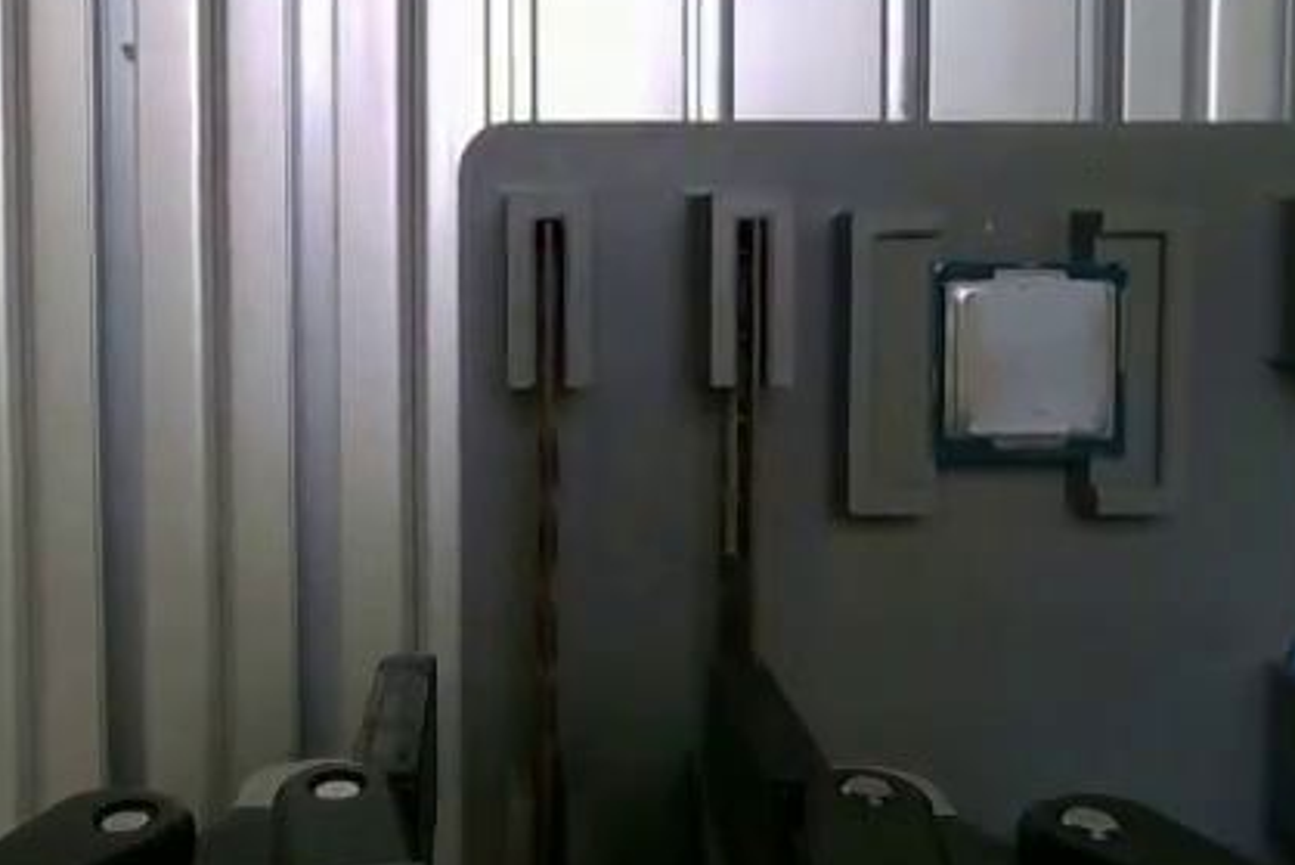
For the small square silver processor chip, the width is 1.3 inches.
